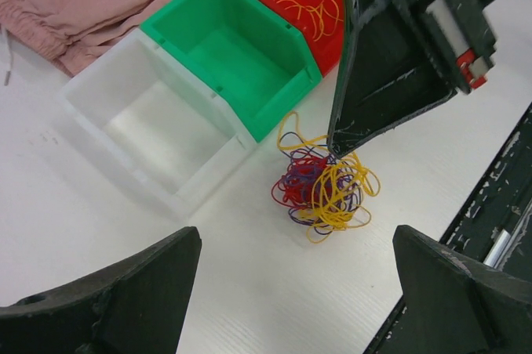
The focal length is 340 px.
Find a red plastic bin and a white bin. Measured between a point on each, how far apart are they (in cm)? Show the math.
Red plastic bin: at (328, 41), depth: about 41.6 cm
White bin: at (171, 131), depth: about 42.7 cm
Gap in the image plane: about 22.6 cm
Depth gap = 42.7 - 41.6 = 1.1 cm
Straight-line distance = sqrt(gap in the image plane^2 + depth gap^2) = sqrt(22.6^2 + 1.1^2) = 22.6 cm
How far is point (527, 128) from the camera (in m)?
0.46
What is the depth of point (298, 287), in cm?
38.6
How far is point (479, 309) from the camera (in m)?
0.08
